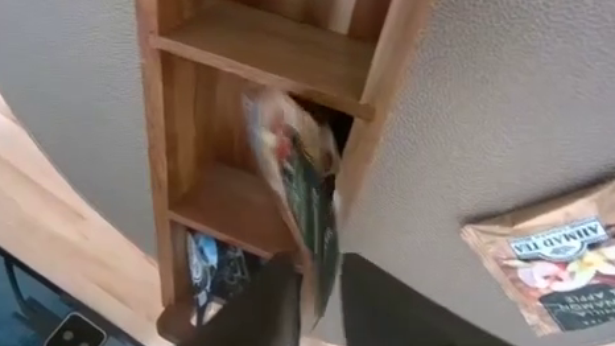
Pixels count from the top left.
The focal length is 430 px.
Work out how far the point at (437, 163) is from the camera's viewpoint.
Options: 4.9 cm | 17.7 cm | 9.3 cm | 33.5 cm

17.7 cm

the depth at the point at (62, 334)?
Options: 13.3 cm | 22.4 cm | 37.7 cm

37.7 cm

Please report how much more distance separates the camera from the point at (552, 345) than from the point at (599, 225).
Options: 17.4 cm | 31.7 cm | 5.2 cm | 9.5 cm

5.2 cm

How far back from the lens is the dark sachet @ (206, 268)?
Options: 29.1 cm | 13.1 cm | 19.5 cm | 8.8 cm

19.5 cm

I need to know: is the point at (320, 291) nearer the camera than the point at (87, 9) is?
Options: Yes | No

Yes

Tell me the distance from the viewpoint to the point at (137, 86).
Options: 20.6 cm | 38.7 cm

20.6 cm

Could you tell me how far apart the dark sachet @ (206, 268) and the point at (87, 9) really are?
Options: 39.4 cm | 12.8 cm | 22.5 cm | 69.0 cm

12.8 cm

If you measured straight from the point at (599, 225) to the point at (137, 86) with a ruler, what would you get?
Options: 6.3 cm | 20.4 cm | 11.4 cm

20.4 cm

